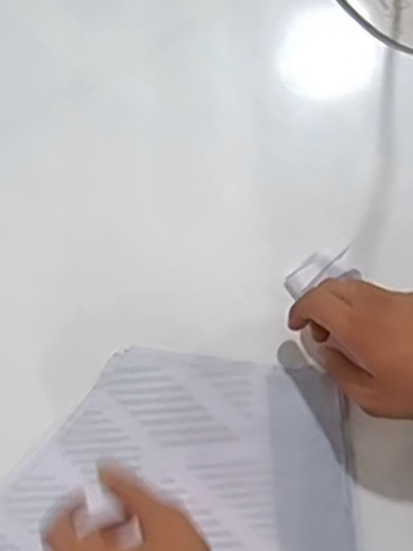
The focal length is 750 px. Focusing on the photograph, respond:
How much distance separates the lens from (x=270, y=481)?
0.558 metres

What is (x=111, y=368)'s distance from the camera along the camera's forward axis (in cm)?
58.0

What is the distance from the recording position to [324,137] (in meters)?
0.627

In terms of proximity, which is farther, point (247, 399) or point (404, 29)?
point (404, 29)

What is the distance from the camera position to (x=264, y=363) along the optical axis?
0.579 meters

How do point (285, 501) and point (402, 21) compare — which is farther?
point (402, 21)

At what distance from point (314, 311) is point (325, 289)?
1.9cm

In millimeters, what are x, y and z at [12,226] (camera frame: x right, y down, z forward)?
(-166, -42, 643)

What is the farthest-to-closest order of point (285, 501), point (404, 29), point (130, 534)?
1. point (404, 29)
2. point (285, 501)
3. point (130, 534)

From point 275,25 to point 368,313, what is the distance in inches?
11.03

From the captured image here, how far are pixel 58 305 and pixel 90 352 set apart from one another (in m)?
0.051

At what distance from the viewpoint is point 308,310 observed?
20.77 inches

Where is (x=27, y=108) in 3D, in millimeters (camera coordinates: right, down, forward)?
(-155, -144, 655)

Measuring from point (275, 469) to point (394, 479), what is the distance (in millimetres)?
91

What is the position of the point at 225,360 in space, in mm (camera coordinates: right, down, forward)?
(15, 66, 579)

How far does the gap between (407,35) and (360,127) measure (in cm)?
8.9

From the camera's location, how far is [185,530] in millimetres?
450

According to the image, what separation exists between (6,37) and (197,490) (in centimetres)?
41.8

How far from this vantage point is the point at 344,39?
2.104ft

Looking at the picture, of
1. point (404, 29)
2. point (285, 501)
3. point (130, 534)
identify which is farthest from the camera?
point (404, 29)

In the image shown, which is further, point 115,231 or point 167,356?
point 115,231

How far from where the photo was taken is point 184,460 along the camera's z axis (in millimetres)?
562

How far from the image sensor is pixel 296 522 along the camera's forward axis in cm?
55.1
